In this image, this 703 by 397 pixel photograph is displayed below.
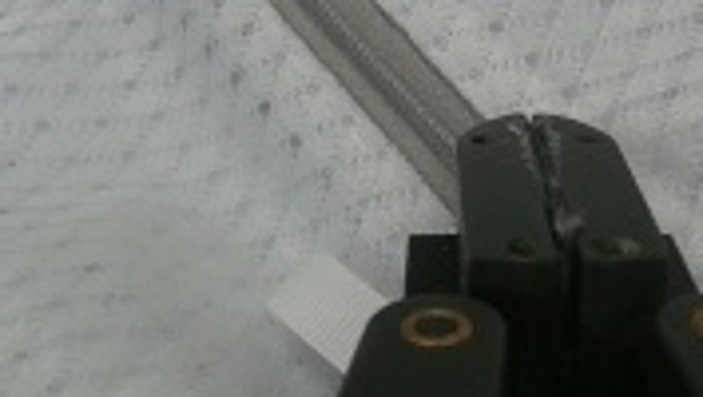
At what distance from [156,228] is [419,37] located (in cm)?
4.1

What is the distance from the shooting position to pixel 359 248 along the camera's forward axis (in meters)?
0.101

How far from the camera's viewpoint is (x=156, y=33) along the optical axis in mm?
130

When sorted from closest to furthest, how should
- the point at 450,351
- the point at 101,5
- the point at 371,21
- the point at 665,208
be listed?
the point at 450,351
the point at 665,208
the point at 371,21
the point at 101,5

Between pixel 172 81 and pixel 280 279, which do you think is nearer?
pixel 280 279

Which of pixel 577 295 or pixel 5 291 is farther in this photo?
pixel 5 291

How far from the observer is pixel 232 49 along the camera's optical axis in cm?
12.0

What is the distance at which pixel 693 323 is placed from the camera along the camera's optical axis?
6.7cm

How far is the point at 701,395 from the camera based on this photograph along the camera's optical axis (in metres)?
0.059

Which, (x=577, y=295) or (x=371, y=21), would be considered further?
(x=371, y=21)

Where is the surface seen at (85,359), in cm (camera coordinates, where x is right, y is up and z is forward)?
(-2.9, -1.8, 10.3)

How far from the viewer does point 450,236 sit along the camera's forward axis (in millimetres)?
92

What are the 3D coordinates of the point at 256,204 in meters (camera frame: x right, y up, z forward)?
(-0.011, -0.001, 0.109)

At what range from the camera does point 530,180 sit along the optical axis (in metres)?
0.086

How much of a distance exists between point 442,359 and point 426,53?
54mm

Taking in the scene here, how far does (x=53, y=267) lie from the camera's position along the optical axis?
111mm

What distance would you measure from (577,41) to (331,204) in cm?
3.6

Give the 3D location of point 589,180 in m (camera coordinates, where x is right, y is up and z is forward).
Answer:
(0.024, 0.002, 0.084)

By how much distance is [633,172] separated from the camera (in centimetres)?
8.4

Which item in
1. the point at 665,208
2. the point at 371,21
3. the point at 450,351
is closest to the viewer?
the point at 450,351

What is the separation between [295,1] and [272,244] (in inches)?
1.42

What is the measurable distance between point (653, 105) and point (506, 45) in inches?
0.85

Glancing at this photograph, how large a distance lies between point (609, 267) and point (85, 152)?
78 mm
